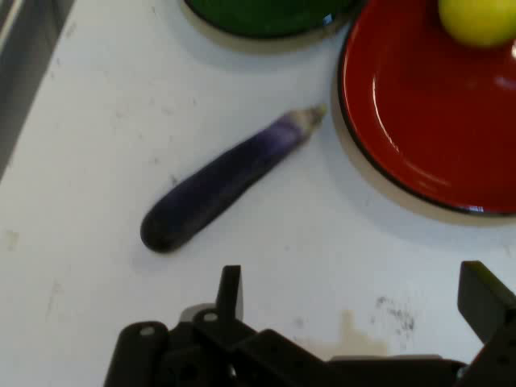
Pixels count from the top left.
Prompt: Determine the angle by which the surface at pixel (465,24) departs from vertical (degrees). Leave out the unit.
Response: 18

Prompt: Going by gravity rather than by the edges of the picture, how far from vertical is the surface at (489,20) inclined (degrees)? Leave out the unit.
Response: 29

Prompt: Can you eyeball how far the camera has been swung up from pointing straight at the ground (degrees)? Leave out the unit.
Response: 18

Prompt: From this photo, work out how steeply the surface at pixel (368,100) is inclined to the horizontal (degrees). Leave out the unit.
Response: 38

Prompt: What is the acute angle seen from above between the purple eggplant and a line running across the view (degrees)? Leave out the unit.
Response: 38

